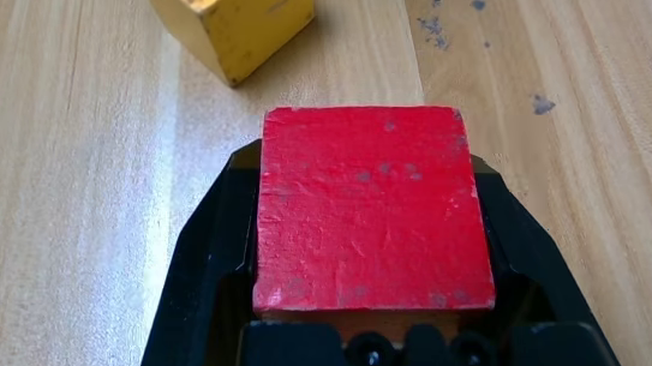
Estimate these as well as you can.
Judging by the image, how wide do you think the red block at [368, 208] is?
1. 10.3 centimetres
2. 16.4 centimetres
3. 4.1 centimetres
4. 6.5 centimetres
3.
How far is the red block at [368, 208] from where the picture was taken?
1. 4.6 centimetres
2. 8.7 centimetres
2.
